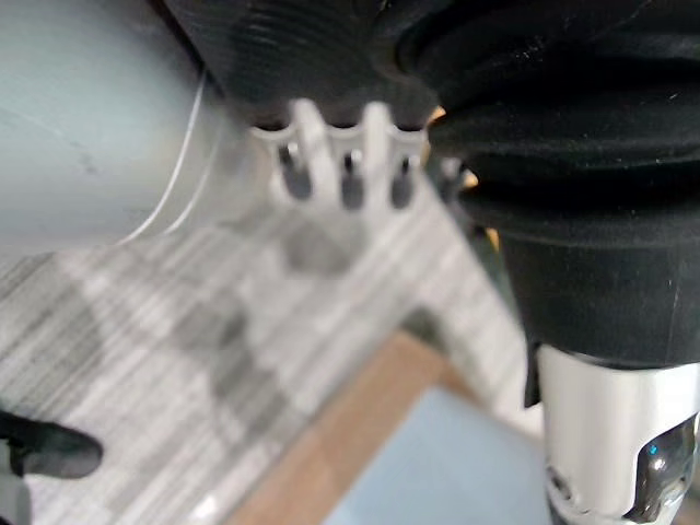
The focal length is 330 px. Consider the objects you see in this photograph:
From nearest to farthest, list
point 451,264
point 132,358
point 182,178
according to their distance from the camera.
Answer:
point 182,178 → point 132,358 → point 451,264

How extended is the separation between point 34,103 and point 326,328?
588mm

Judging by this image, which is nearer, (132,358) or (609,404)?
(609,404)

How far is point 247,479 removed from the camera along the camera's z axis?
2.081ft

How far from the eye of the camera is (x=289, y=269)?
0.616 metres

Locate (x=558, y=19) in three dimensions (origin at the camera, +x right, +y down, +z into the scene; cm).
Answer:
(4.5, -5.7, 7.5)

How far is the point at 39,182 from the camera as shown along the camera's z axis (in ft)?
0.369

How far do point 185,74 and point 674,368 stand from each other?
23.1cm

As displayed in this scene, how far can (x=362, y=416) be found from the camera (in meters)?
0.629

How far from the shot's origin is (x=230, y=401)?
1.960 feet

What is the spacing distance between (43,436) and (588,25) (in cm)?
71.1

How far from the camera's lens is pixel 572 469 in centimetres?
17.5

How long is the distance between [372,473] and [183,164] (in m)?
0.538

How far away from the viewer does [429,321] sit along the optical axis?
79.7cm

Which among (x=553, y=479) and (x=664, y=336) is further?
(x=553, y=479)

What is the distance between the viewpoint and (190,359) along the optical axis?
0.562m

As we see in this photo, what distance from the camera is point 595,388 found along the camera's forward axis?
5.88 inches

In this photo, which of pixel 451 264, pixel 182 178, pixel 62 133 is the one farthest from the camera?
pixel 451 264

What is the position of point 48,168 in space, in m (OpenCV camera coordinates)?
(-0.106, -0.035, 0.112)

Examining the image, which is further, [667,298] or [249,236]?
[249,236]

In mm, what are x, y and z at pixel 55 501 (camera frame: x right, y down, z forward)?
(-471, 354, 502)

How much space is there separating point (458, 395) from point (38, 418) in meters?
0.644

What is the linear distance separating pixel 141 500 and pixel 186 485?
0.069 meters
